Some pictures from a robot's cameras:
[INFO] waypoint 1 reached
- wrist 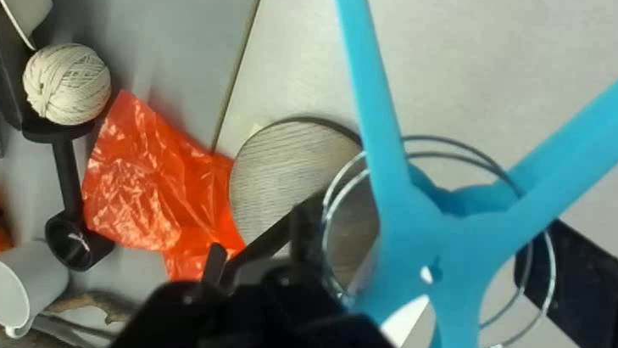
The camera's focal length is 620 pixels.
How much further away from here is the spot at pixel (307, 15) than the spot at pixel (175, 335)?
42.3 cm
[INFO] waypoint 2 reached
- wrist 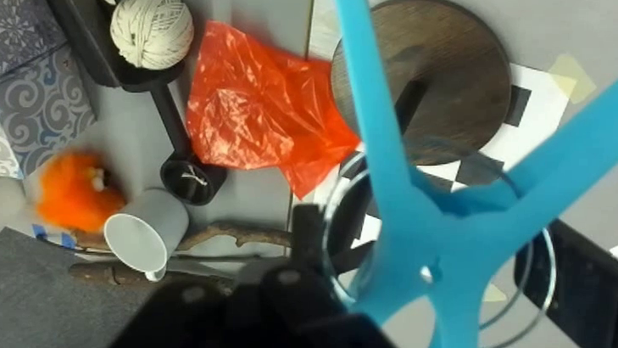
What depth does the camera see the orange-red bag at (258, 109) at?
65.5 cm
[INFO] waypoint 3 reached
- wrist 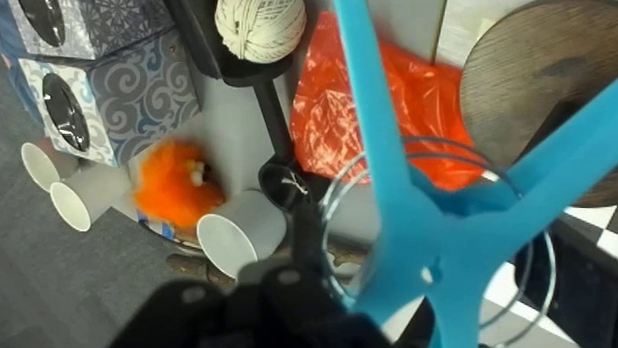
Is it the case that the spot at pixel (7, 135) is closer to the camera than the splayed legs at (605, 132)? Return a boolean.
false
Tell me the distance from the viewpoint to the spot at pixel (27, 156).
98.2 cm
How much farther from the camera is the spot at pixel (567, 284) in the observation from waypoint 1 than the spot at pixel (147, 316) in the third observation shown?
2.7 cm
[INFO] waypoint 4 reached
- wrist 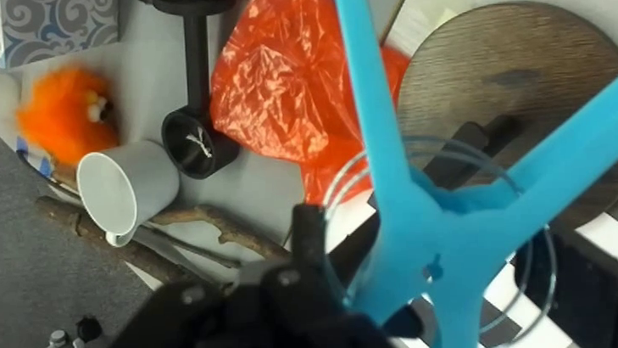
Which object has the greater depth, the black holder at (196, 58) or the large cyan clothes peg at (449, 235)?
the black holder
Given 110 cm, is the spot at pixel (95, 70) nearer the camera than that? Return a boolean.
true
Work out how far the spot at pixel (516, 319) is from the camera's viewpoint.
50.6 cm
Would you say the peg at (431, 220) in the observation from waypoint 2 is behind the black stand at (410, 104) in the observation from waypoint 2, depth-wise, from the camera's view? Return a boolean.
false
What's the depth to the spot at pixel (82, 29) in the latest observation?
61.6 cm
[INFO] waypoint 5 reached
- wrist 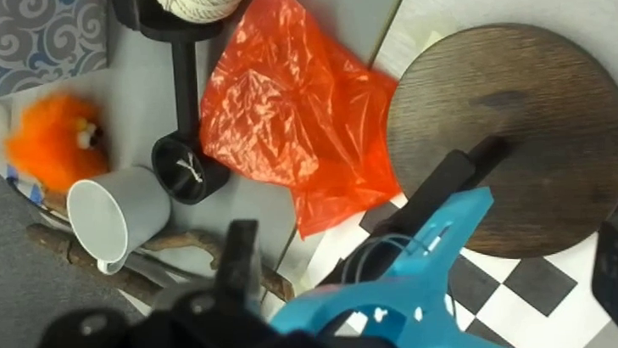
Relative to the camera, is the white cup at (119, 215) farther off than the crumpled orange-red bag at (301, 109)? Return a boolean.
true
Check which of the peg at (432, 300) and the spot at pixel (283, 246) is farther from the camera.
the spot at pixel (283, 246)
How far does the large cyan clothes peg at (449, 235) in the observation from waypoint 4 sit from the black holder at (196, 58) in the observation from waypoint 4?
43.9 cm
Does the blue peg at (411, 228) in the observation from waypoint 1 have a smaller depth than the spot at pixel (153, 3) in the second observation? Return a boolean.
true
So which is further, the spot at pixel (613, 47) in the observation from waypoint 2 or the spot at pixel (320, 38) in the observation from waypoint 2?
the spot at pixel (320, 38) in the observation from waypoint 2
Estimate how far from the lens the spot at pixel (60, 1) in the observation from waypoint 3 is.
56.7 cm
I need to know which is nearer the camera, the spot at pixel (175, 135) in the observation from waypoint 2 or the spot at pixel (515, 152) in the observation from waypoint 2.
the spot at pixel (515, 152) in the observation from waypoint 2
